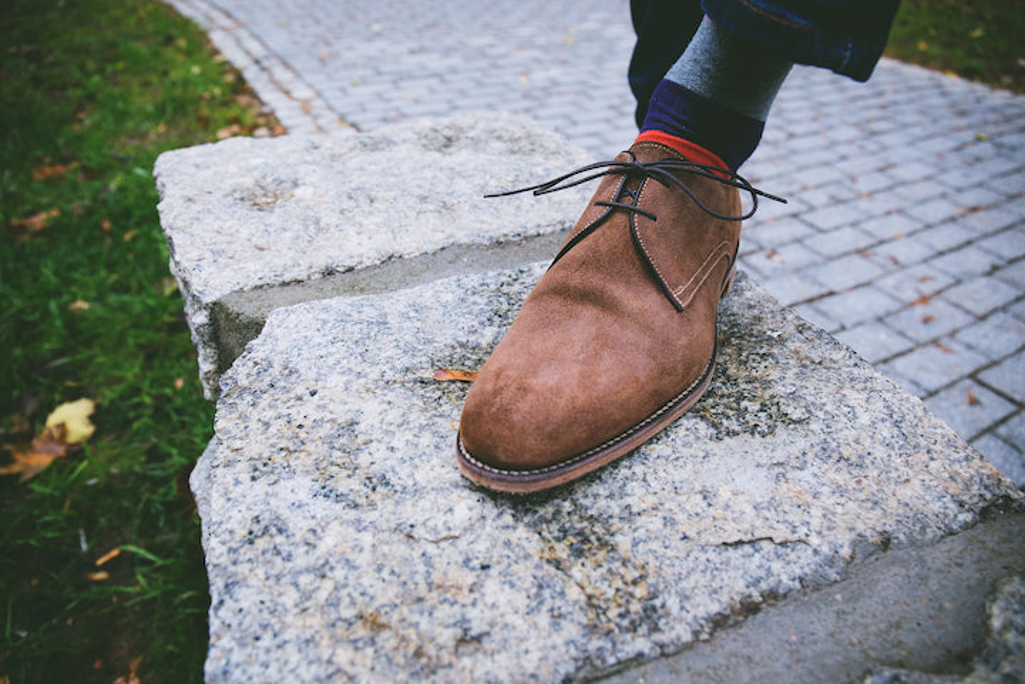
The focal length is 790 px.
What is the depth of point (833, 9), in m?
0.420
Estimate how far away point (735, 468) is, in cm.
46.3
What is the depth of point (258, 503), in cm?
44.5
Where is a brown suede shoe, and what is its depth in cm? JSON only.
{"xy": [608, 327], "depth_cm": 46.8}
